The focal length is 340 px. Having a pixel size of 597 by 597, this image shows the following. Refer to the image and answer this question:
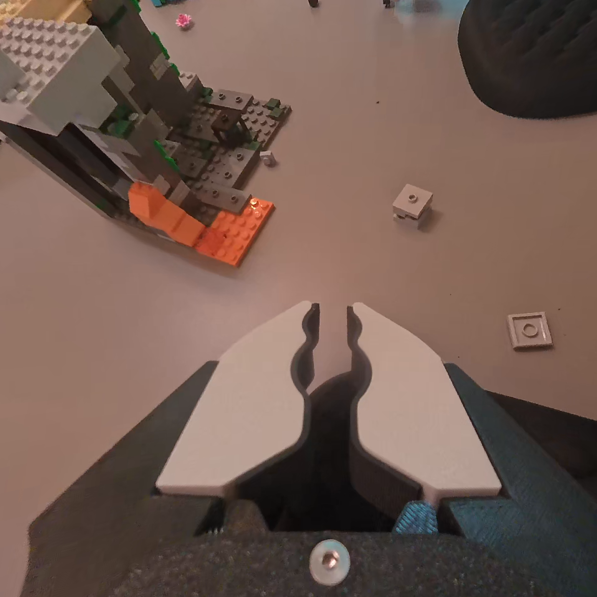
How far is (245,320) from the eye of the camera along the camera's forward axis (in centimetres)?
19.8

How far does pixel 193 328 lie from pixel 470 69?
238mm

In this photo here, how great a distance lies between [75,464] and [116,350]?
65 mm

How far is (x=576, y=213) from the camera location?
0.539ft

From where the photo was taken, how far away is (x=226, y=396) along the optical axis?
8.3cm

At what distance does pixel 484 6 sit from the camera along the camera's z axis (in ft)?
0.734

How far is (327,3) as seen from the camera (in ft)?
1.010

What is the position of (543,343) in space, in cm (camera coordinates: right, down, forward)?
(11.2, 2.1, 13.9)

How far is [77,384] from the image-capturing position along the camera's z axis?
8.39 inches

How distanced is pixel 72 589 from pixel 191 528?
17mm

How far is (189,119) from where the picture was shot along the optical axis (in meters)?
0.284

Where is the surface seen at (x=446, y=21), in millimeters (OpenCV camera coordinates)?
(110, -199, 256)

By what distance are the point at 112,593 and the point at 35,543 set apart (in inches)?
7.08

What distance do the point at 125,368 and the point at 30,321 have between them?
0.090m

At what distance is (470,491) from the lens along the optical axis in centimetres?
5.6

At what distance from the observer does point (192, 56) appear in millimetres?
331

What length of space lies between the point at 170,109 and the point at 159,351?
0.605 ft

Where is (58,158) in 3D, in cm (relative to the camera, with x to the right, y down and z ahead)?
(-14.0, -8.0, 23.0)
